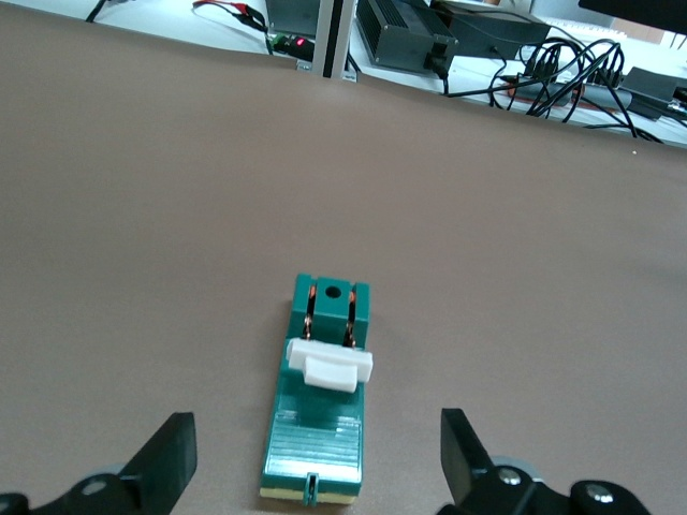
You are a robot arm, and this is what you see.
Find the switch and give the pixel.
column 318, row 405
